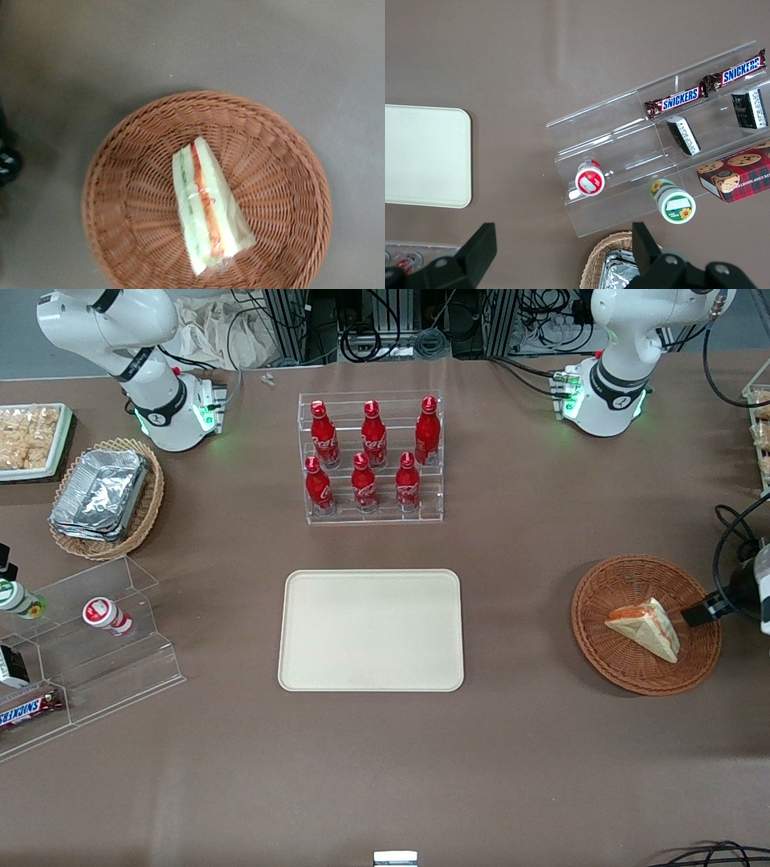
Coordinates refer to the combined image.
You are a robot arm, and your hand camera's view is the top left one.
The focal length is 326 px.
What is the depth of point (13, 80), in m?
0.411
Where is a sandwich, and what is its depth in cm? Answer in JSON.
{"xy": [205, 207], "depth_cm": 33.0}
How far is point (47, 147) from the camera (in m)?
0.426
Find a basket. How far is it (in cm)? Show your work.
Location: (129, 219)
Edges: (112, 282), (301, 137)
Size in the image = √((301 - 112)² + (282 - 137)²) = 238 px
Physical size ≈ 28.8 cm
Depth = focal length × physical size / size in the image = 326 × 28.8 / 238 = 39.4 cm
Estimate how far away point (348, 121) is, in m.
0.403
